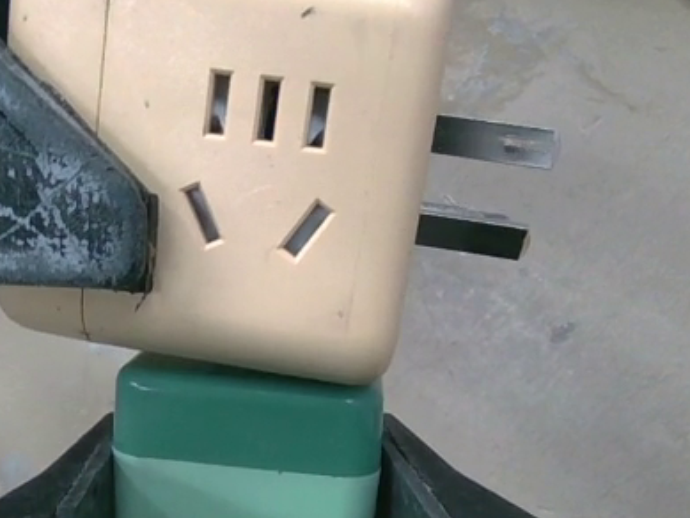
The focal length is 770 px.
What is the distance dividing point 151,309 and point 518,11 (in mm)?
309

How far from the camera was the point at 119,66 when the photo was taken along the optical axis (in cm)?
9.5

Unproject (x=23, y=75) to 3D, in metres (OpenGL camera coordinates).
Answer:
(-0.039, 0.022, -0.090)

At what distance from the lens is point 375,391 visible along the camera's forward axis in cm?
11.1

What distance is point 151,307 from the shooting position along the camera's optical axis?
0.326ft

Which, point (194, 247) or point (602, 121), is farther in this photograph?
point (602, 121)

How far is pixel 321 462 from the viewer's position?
0.108 m

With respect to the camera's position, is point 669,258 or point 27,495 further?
point 669,258

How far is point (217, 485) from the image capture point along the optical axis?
0.355 feet

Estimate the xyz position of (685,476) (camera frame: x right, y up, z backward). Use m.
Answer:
(0.108, -0.070, -0.256)

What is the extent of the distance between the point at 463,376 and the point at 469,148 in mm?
175

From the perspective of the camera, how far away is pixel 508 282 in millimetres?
302

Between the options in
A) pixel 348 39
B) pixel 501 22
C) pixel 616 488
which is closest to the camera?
pixel 348 39

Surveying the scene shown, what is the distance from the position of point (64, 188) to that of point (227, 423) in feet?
0.133

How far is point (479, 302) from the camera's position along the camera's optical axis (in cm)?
30.1

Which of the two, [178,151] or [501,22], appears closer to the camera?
[178,151]

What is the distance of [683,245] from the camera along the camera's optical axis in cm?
29.3

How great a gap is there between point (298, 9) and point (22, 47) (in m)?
0.036

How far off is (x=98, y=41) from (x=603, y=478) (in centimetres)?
22.5

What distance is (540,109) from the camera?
337 mm

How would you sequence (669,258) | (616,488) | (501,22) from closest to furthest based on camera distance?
(616,488) < (669,258) < (501,22)

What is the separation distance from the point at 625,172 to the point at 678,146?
22mm

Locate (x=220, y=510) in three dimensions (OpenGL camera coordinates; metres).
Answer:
(-0.018, -0.036, -0.109)
